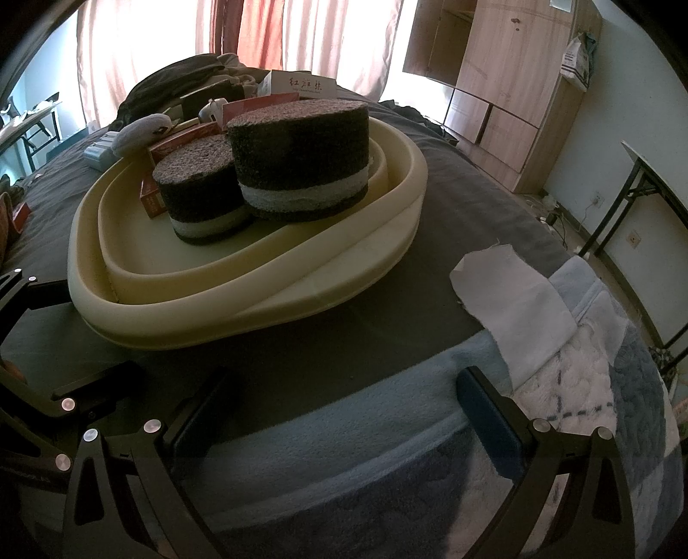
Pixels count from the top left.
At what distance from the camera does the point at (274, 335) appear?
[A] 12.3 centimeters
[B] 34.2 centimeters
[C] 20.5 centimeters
[A] 12.3 centimeters
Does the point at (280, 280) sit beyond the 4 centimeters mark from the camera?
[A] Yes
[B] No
[A] Yes
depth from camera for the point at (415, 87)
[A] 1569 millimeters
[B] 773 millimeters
[A] 1569 millimeters
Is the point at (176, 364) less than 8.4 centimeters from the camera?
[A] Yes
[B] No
[B] No
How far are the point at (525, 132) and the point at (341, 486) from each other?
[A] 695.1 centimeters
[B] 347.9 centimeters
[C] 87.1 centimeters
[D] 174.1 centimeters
[D] 174.1 centimeters
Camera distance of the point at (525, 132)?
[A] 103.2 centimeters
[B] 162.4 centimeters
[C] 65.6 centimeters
[A] 103.2 centimeters
